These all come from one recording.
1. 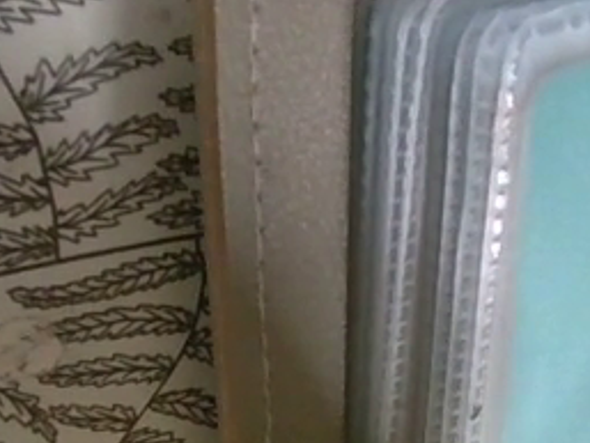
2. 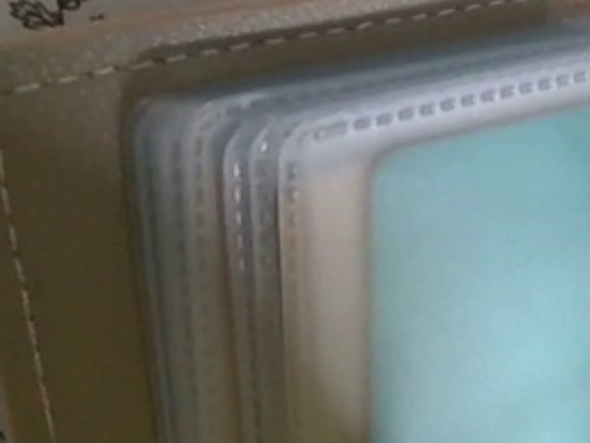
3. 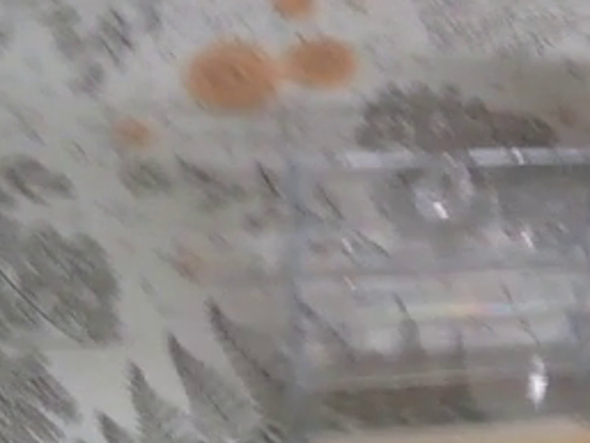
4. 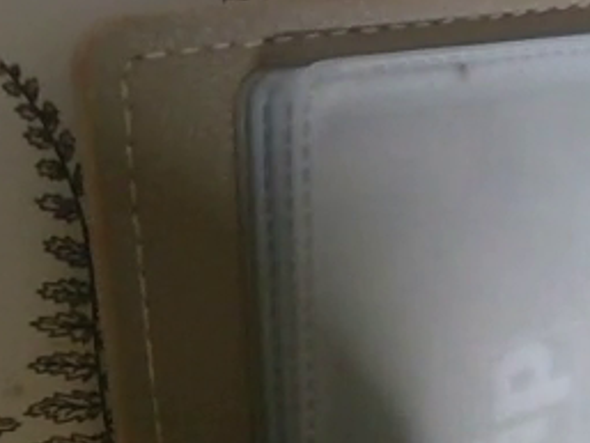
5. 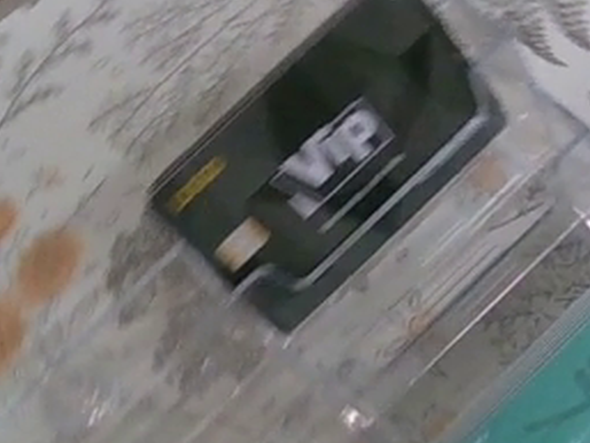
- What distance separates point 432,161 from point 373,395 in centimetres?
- 10.0 cm
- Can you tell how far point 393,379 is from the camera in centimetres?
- 30.1 cm
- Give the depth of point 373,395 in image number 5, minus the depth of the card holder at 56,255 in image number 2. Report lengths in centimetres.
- 22.4 cm
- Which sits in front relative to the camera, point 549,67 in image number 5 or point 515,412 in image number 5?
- point 515,412 in image number 5
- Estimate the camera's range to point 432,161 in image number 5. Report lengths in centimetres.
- 23.5 cm
